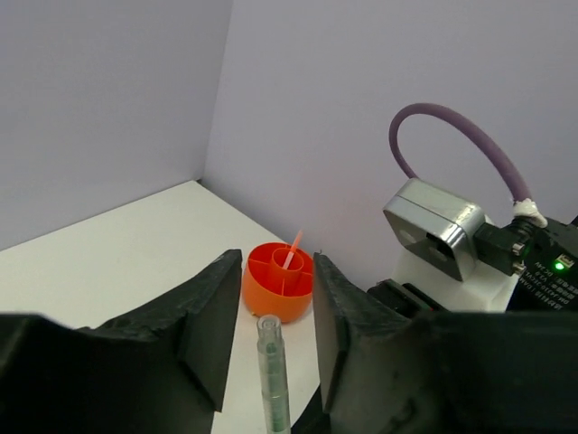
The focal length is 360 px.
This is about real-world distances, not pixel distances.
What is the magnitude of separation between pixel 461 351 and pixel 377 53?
0.731 metres

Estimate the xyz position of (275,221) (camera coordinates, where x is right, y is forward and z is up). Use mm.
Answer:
(-36, 961, -5)

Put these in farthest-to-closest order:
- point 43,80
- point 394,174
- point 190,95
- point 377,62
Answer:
point 190,95, point 394,174, point 377,62, point 43,80

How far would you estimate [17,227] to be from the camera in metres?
0.649

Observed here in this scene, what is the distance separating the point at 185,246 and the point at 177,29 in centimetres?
44.9

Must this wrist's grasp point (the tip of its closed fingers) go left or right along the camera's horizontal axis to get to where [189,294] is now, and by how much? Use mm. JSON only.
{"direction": "left", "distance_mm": 21}

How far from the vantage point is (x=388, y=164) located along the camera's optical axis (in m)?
0.739

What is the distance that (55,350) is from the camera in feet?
0.124

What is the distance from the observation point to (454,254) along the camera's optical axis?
15.5 centimetres

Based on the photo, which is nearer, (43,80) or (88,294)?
(43,80)

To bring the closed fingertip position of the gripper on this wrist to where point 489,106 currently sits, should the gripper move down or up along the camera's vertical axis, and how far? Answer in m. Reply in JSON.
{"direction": "up", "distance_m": 0.212}

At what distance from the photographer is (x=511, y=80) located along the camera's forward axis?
57.3 cm

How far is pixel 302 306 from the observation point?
0.673 metres

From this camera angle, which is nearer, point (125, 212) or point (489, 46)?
point (489, 46)

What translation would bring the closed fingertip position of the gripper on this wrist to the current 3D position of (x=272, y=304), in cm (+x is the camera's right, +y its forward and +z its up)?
(-2.5, 50.0, -13.7)

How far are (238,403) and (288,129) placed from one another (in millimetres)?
579

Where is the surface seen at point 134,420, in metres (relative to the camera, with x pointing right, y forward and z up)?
(-0.025, 0.057, -0.032)

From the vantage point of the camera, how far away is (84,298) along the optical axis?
62.0cm

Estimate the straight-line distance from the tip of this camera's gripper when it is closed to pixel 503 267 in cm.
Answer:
10.3

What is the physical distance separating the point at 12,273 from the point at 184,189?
44.2cm

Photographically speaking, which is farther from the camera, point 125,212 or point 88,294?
point 125,212

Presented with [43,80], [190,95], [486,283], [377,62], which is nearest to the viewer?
[486,283]

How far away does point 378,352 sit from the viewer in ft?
0.149

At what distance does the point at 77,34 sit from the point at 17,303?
1.461ft

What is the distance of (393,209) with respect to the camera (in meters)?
0.173

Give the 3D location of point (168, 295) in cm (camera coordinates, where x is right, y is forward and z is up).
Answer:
(-3.2, 9.5, -2.0)

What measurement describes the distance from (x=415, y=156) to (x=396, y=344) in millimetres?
721
